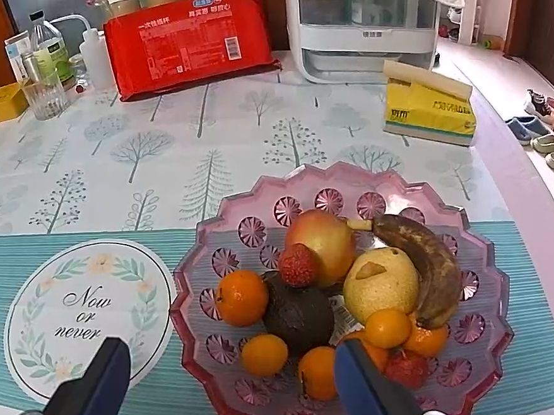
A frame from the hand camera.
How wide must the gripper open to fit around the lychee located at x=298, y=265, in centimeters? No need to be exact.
3 centimeters.

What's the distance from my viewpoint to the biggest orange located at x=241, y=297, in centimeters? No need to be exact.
28 centimeters.

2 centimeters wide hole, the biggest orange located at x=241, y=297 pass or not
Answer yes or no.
No.

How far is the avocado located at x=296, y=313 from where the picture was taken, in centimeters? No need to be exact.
29 centimeters.

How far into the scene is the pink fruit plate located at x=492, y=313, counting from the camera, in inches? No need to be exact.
10 inches.

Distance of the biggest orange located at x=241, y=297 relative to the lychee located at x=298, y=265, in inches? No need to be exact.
2 inches.

